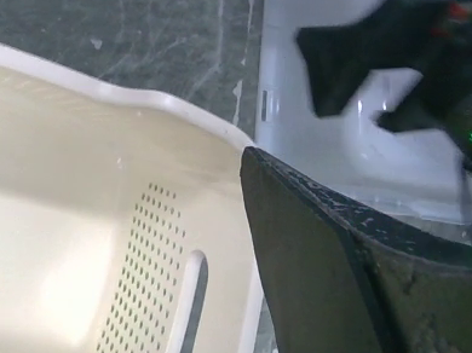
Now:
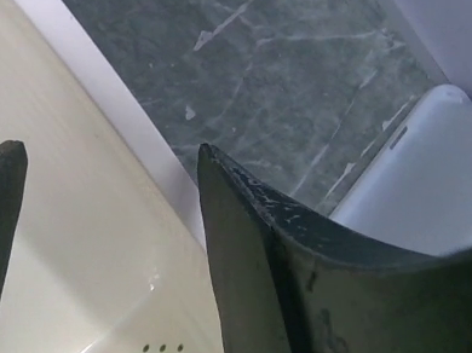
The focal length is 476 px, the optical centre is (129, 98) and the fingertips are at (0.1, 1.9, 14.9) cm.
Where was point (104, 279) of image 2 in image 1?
[82, 184]
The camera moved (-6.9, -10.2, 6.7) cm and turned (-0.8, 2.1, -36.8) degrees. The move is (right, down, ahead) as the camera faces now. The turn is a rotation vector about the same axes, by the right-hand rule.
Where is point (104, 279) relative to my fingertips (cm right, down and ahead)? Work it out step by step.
Match in image 1: (82, 184)
Lens distortion: small
Corrected for the turn = (82, 184) rotated by (0.8, -2.1, 36.8) degrees = (25, 127)
Disparity in y = 127 - 279 = -152 px
Pixels from centre = 127 - 98 = 29 px
Depth = (focal length × move down - pixels from centre × move ahead) / disparity = (476 × (-10.2) - 29 × 6.7) / (-152) = (-4855.2 - 194.3) / (-152) = -5049.5 / (-152) = 33.2 cm
Right of the camera = (x - centre x) × depth / focal length = (104 - 129) × 33.2 / 476 = -1.7 cm
Down from the camera = (y - centre y) × depth / focal length = (279 - 98) × 33.2 / 476 = 12.6 cm
From the fingertips = (right, down, depth) - fingertips = (-1.7, 12.6, 33.2) - (0.1, 1.9, 14.9) = (-1.8, 10.7, 18.3) cm
Between the fingers? no
